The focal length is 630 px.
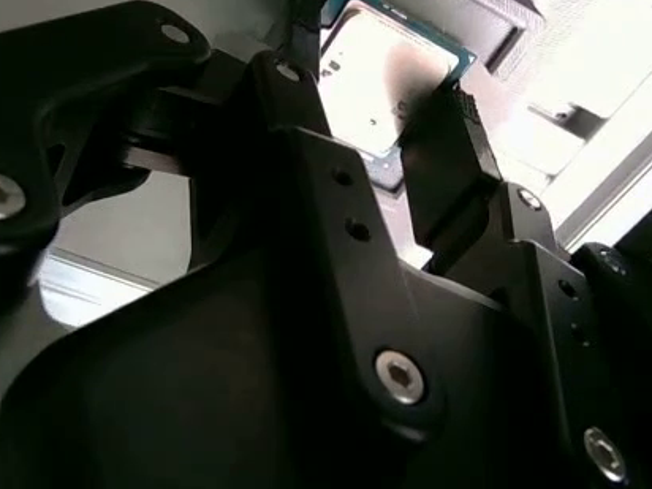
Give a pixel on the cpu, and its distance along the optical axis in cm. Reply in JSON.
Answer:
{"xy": [382, 79], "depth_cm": 15.1}

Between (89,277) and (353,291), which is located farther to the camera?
(89,277)

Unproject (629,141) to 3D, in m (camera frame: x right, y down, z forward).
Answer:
(0.091, -0.031, 0.186)

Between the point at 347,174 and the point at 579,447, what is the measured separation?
4.7cm

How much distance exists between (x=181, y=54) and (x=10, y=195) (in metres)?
0.047

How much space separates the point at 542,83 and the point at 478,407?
11.9cm

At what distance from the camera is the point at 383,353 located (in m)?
0.070

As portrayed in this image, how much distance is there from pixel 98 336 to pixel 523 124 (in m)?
0.149

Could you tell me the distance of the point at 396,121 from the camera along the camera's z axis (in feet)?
0.522

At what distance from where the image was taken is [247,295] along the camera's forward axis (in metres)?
0.078

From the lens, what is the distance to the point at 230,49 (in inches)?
6.21

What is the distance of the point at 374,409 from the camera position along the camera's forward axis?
0.064m

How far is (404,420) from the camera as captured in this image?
6.5cm

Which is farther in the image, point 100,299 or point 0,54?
point 100,299

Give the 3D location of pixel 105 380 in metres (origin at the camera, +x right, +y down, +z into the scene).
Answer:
(-0.021, 0.013, 0.062)

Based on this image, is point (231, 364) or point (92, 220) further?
point (92, 220)

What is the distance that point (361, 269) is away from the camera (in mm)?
79

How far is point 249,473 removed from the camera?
0.062m
